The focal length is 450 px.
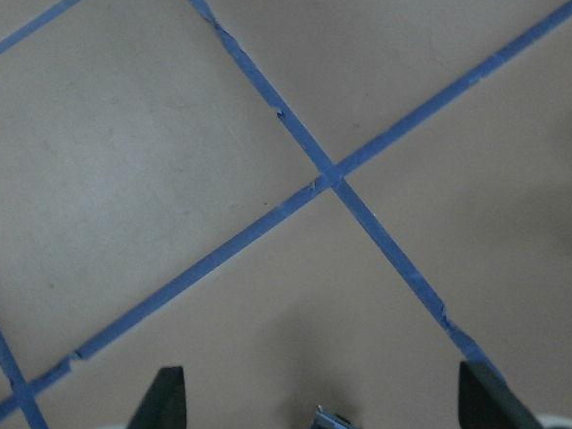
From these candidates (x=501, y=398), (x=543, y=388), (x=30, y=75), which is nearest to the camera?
(x=501, y=398)

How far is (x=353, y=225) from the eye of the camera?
0.295m

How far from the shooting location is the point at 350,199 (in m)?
0.298

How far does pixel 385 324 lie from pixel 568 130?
16.9 centimetres

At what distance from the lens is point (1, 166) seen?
13.35 inches

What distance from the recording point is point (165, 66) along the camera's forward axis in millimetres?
334

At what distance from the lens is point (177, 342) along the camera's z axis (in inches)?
11.77

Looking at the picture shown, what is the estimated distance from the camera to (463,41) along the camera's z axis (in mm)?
305

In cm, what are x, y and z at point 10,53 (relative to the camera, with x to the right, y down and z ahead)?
(-21.8, -12.7, 35.5)

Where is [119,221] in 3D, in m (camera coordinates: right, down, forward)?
(-0.117, 0.005, 0.318)

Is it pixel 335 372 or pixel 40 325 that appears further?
pixel 40 325

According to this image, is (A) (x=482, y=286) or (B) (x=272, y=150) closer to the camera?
(A) (x=482, y=286)

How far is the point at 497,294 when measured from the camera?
27.5cm

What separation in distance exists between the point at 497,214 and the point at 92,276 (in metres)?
0.272

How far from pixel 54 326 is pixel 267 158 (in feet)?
0.616

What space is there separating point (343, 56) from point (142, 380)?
25.9 centimetres

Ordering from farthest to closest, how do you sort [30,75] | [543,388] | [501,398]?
[30,75]
[543,388]
[501,398]

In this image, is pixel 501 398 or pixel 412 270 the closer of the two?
pixel 501 398

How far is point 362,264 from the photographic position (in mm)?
290

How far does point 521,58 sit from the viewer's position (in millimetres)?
297

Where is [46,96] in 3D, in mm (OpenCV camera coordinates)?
(-183, -90, 344)

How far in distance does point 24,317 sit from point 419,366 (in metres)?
0.268

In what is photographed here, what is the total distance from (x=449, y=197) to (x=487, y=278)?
2.15 inches
